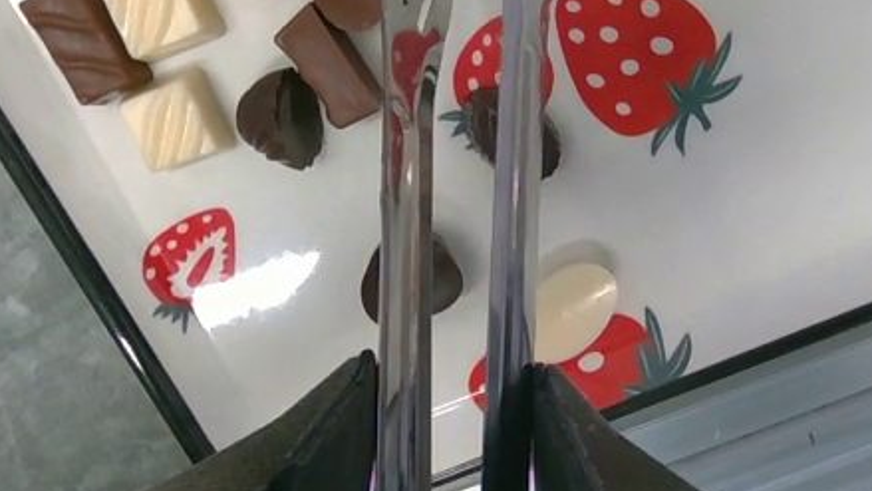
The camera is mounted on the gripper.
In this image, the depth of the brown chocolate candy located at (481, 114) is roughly 248 millimeters.
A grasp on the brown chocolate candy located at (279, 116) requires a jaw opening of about 28 millimeters.
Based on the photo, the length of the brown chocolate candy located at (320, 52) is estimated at 34 millimeters.
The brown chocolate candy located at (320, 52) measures 17 millimeters across.
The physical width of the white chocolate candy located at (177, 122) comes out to 26 millimeters.
